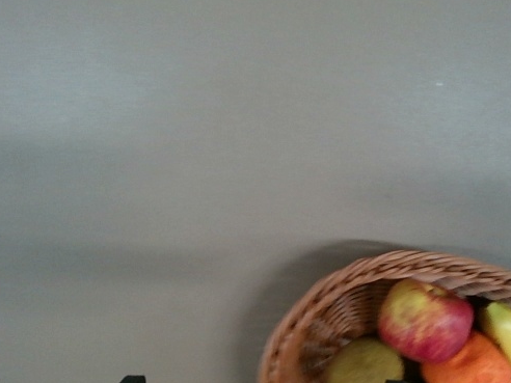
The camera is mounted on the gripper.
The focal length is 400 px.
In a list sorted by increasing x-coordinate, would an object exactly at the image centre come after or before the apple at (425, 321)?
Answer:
before
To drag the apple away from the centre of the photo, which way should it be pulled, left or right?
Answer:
right
